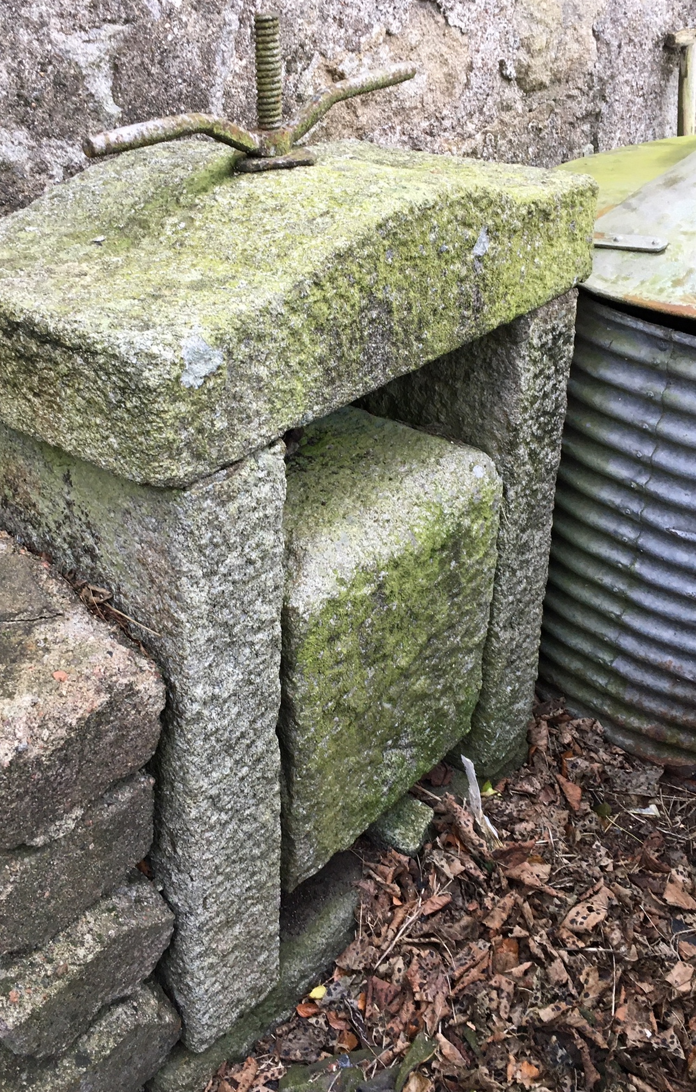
### Could you tell me the width of the rusty threaded screw rod? Give it in m. Format: JSON
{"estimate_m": 0.03}

### Guess the length of the bent iron lever arm. Give it in m. Format: JSON
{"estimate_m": 0.41}

